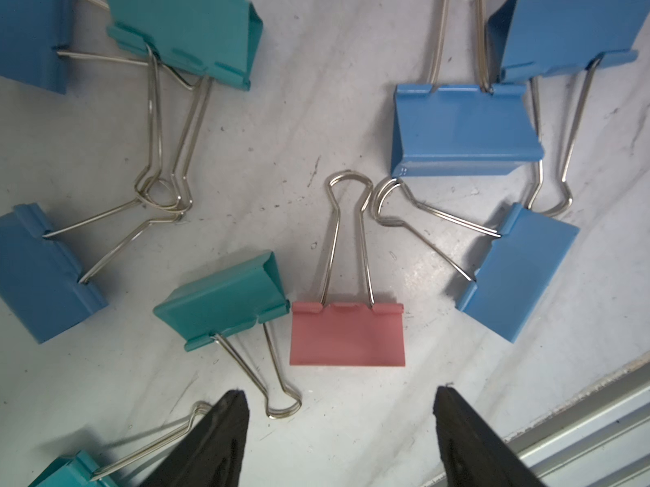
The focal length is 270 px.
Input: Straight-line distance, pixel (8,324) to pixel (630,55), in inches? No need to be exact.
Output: Around 11 inches, point to point.
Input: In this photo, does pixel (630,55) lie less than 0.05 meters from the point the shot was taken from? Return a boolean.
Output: False
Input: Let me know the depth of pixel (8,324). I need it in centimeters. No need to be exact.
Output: About 13 centimeters.
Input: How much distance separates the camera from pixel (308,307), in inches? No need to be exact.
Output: About 5 inches from the camera.
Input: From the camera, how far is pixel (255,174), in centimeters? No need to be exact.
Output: The camera is 11 centimeters from pixel (255,174).
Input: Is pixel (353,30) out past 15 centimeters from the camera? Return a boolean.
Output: False
